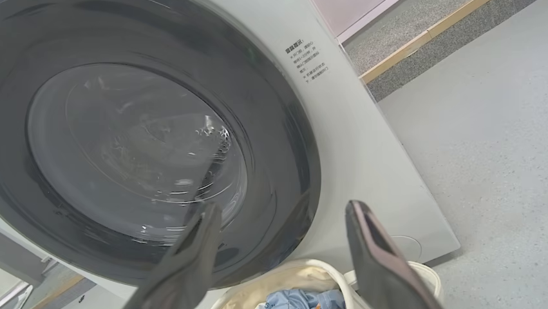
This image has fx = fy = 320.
the spot at pixel <355, 26> depth value: 127.5cm.
the spot at pixel <500, 28> vs the spot at pixel <288, 20> depth delta: 60.8cm.
the spot at pixel <264, 200> z distance from camera: 44.4cm.
the spot at pixel <255, 225> distance to camera: 46.7cm.
